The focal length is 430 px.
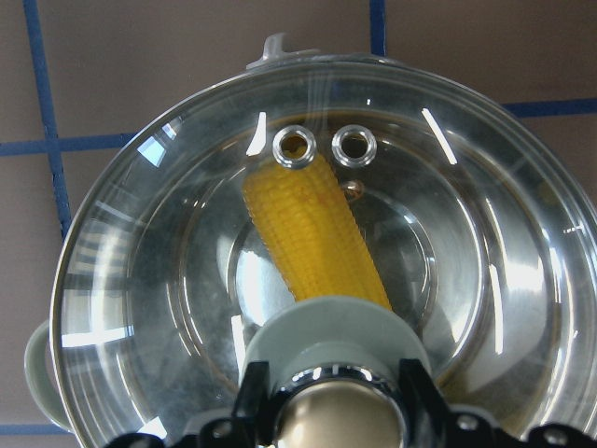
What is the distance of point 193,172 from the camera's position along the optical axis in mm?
201

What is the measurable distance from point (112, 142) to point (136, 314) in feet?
0.488

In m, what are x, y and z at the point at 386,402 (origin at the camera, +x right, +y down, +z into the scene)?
(0.024, 0.053, 0.127)

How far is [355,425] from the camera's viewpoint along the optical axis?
0.124 metres

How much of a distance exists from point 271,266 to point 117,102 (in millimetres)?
163

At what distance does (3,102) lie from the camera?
1.026ft

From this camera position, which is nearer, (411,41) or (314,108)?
(314,108)

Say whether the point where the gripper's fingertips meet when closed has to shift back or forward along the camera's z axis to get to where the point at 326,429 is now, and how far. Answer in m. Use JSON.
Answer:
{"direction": "back", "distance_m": 0.036}

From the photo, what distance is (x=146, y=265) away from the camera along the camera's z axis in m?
0.219

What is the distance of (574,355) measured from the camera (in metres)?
0.193

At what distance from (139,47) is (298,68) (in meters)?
0.177

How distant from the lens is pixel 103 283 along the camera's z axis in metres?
0.201

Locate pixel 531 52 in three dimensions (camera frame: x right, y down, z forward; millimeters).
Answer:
(149, -110, 281)

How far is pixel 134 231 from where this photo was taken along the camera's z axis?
202 millimetres

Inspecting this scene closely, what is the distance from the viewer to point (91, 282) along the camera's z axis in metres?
0.197

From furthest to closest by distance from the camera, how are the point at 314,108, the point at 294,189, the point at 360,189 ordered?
the point at 360,189 > the point at 294,189 > the point at 314,108

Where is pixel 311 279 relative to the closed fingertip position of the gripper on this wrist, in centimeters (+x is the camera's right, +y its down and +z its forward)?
(-0.7, -3.0, 6.5)

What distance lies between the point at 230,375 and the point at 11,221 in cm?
21.3

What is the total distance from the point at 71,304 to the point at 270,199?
103 millimetres

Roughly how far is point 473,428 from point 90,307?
0.169 metres

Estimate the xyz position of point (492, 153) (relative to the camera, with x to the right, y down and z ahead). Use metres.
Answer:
(0.080, -0.029, 0.183)

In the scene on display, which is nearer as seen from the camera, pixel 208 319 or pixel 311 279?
pixel 311 279

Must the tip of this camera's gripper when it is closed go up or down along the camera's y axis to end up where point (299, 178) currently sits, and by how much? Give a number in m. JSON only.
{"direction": "up", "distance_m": 0.081}

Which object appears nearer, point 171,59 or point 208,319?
point 208,319

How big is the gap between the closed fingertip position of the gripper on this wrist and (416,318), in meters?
0.135

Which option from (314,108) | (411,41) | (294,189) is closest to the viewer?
(314,108)

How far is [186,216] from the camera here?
0.744 ft
